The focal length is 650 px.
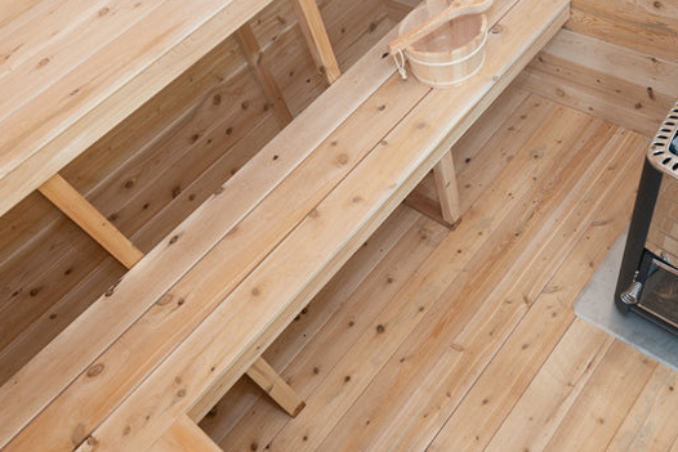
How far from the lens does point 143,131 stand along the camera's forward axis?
2.25 m

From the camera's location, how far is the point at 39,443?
1373 mm

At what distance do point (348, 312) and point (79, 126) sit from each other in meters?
0.95

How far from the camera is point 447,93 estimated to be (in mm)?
1718

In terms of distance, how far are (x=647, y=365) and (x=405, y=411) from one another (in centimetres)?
66

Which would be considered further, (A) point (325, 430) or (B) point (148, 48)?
(A) point (325, 430)

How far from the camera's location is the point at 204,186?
2522 millimetres

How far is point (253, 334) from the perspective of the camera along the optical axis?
4.70 ft

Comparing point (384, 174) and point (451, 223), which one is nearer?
point (384, 174)

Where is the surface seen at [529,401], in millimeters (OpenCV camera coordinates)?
(507, 459, 1663)

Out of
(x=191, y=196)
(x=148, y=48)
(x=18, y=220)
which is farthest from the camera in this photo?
(x=191, y=196)

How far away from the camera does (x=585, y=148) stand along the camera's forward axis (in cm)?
210

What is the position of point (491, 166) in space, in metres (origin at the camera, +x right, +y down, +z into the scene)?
(0.53, -0.20, 2.16)

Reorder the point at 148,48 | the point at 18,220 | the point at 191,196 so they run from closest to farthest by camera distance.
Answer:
the point at 148,48, the point at 18,220, the point at 191,196

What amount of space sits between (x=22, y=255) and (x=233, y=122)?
84cm

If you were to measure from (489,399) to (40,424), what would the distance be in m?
1.04

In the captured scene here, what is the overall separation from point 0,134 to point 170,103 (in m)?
0.96

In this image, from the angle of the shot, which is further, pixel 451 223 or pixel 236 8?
pixel 451 223

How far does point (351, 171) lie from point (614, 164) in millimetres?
964

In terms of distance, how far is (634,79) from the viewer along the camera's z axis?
1907 mm

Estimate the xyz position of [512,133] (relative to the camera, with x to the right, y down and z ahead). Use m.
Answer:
(0.62, -0.33, 2.22)

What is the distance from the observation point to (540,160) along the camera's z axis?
6.96 ft

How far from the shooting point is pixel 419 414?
1.73m
